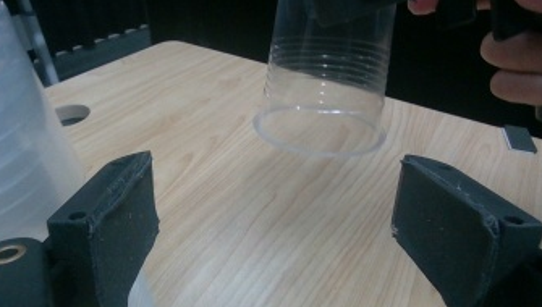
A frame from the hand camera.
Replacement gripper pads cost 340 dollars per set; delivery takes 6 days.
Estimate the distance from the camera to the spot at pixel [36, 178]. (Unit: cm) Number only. 8.0
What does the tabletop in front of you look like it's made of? It looks like light-coloured wood or a wood-grain laminate.
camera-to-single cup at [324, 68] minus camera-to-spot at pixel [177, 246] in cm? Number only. -8.5
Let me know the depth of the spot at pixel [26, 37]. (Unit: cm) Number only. 146.7
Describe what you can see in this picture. An upside-down clear cup is held above a pale wood-grain table, with dark gripper jaws on both sides, part of a hand at the upper right and a translucent ridged object at the left edge.
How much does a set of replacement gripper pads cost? 340 dollars
